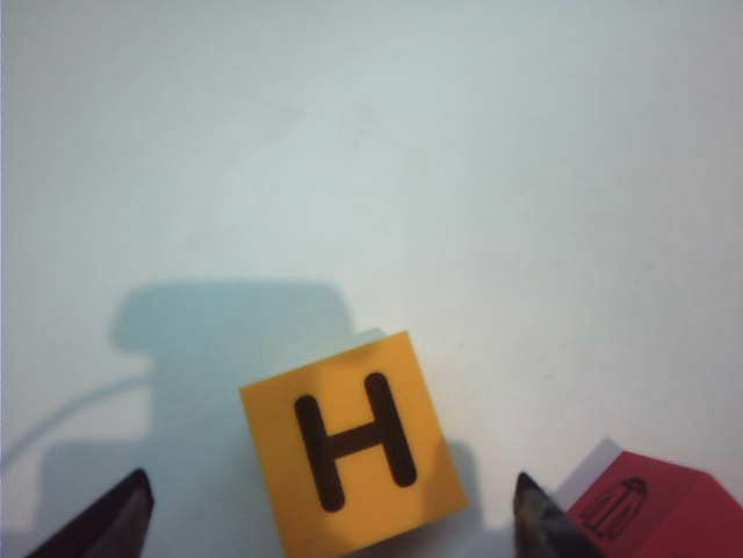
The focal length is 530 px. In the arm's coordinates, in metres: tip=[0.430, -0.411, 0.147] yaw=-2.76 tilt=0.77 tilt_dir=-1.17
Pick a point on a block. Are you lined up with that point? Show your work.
Block: at (354, 456)
Where the gripper would land if lowered vertically: (347, 469)
Gap right in the picture ≈ 0.001 m
Gap up in the picture ≈ 0.004 m
Picture right, in the arm's axes = (cos(yaw), sin(yaw)) = (cos(-2.76), sin(-2.76)) = (-0.928, -0.372)
Picture up, in the arm's axes = (-sin(yaw), cos(yaw)) = (0.372, -0.928)
Move = gap right × picture right + gap up × picture up = 0.001 × (-0.928, -0.372) + 0.004 × (0.372, -0.928) = (0.001, -0.004) m
Goal = tip + move = (0.430, -0.411) + (0.001, -0.004) = (0.431, -0.415) m
Length of the move = √(0.001² + (-0.004)²) = 0.004 m
Lined up (within 0.02 m)? 0.004 < 0.02, so yes
